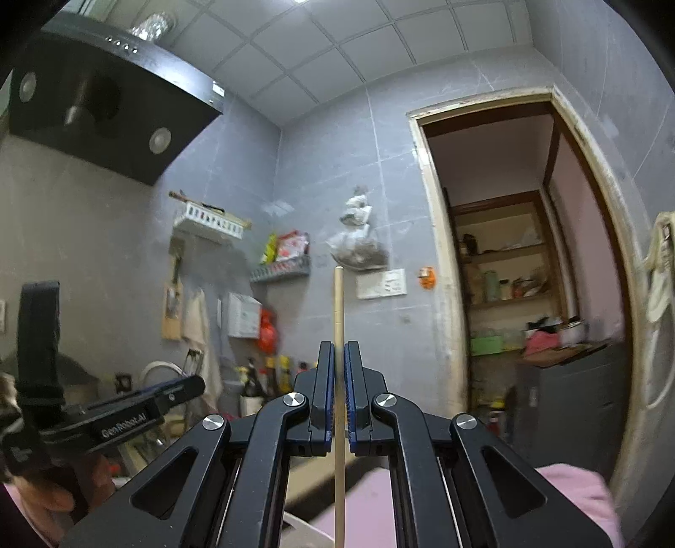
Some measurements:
For this image, determine the depth of the spot at pixel <473, 181>. (in feet) A rough figure will do.
Answer:
6 ft.
Does the camera see the spot at pixel <309, 135> from a shorter distance than the spot at pixel <492, 236>? True or false?
Answer:
True.
camera to the spot at pixel <304, 345> distance pls
(in feet) A rough figure will do.
Answer:
3 ft.
Find the distance between the spot at pixel <473, 181> and the spot at pixel <406, 414>. (in feet) A rough figure will do.
Answer:
8 ft.
Please tell me the depth of the spot at pixel <268, 187> as seen from the camera. (in feet) A rough figure will do.
Answer:
4 ft.
